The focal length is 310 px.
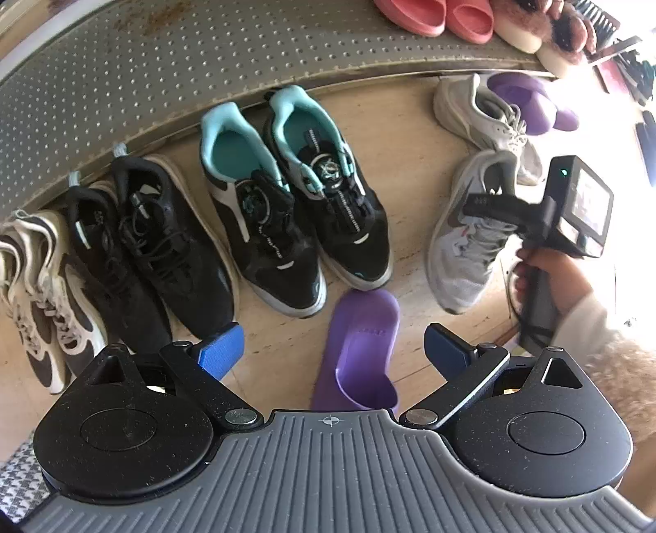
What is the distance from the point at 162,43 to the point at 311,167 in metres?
0.285

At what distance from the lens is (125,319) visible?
299mm

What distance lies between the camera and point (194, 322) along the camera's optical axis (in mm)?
330

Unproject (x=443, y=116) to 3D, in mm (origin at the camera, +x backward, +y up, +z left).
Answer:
(-397, 211, -161)

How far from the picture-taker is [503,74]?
0.363 m

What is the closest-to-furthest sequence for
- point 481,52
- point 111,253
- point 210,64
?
point 111,253, point 210,64, point 481,52

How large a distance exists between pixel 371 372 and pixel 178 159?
38.2 cm

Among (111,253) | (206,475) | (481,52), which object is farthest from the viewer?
(481,52)

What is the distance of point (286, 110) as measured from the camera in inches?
11.53

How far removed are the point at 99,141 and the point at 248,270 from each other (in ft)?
0.867

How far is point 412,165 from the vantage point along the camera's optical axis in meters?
0.421

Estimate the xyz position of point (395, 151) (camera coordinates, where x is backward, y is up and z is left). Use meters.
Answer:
(-0.414, 0.154, -0.088)

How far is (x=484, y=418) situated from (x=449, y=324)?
0.420 m

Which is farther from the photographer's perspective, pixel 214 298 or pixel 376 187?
pixel 376 187

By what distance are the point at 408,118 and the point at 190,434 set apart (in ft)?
1.509

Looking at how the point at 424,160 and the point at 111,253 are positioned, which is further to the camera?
the point at 424,160

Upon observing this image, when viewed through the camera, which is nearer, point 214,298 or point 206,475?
point 206,475

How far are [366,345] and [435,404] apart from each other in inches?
13.09

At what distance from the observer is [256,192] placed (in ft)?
0.972

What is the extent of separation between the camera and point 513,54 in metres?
0.392

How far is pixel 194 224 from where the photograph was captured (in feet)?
1.046

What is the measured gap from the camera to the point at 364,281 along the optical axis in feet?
1.195

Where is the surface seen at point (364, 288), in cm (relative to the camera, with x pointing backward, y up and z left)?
(-37.2, -3.5, -3.7)
